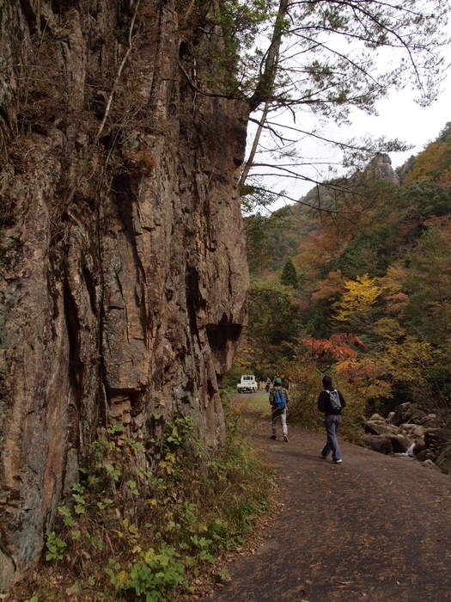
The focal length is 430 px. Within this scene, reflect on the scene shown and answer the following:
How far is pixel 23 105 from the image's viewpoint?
15.6 ft

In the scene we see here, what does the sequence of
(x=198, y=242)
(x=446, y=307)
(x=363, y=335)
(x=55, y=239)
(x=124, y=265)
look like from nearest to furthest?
(x=55, y=239) → (x=124, y=265) → (x=198, y=242) → (x=446, y=307) → (x=363, y=335)

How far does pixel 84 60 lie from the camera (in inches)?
234

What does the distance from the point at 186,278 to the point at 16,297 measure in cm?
401

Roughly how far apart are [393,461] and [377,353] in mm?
10080

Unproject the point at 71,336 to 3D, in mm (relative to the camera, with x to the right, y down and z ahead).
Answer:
(-1733, 402, 4840)

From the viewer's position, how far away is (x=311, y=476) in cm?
794

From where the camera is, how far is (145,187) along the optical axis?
6.11 meters

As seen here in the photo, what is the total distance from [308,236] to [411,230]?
7.74 metres

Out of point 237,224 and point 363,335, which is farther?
point 363,335

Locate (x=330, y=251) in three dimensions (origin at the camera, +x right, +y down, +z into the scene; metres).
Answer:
(7.92, -3.73, 32.44)

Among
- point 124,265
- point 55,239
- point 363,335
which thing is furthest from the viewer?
point 363,335

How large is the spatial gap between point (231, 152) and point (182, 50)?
7.33 ft

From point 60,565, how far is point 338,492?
4.54 meters

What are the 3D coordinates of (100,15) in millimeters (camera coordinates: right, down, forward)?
(-1921, -4362, 6578)

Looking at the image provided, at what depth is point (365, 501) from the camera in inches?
253

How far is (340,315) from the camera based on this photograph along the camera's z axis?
87.2 ft

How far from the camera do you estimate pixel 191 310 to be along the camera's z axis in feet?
25.3

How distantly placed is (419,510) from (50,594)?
4997 millimetres

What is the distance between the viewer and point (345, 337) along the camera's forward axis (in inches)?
873

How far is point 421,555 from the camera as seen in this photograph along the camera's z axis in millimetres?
4680

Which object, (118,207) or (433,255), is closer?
(118,207)

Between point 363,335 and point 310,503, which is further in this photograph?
point 363,335
